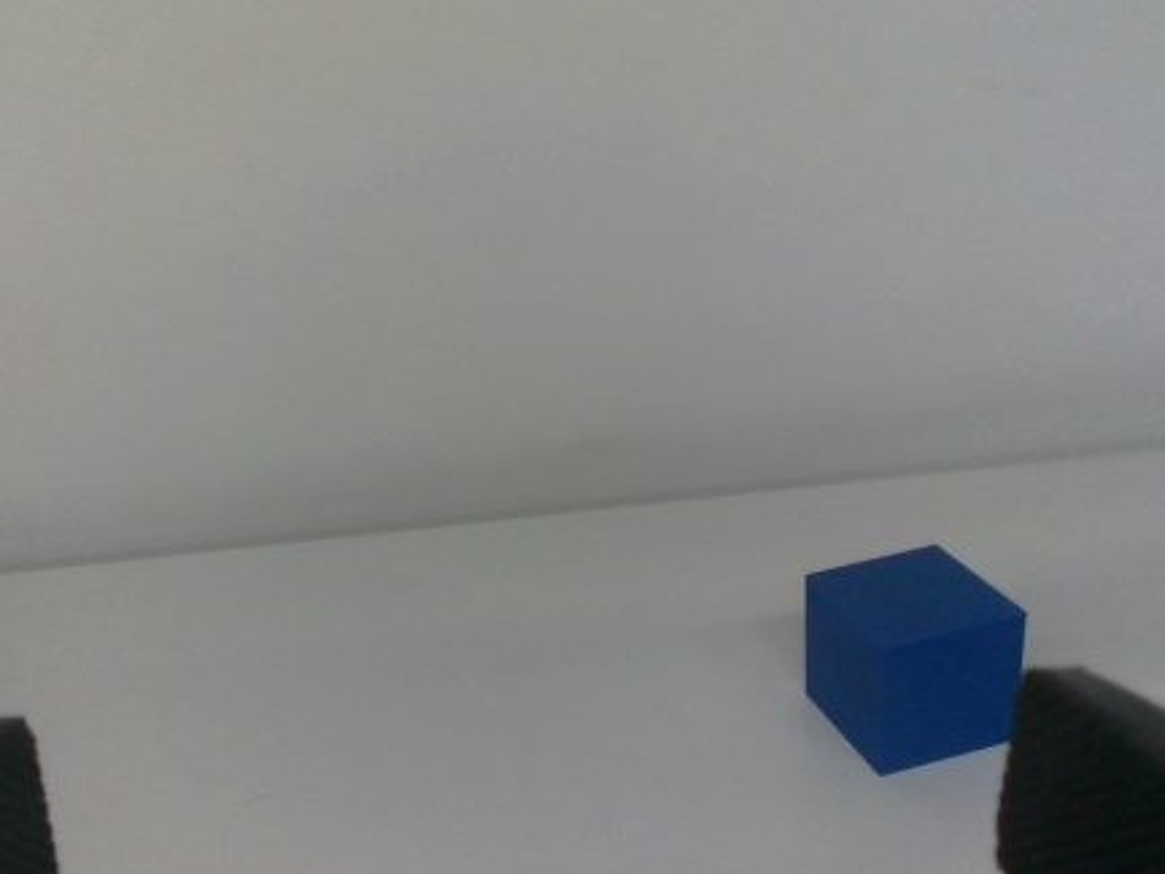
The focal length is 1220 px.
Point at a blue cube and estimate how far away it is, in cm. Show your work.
Pixel: (915, 656)
Edge pixels: (808, 684), (1022, 632)
Size in the image = sqrt((1022 - 808)^2 + (684 - 632)^2) = 220 px
True size ≈ 7.6 cm
Distance from the camera = focal length * true size / size in the image = 1220 * 7.6 / 220 = 42.1 cm
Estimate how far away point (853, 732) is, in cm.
41.5
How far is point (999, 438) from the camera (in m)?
0.650
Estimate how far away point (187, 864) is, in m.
0.401
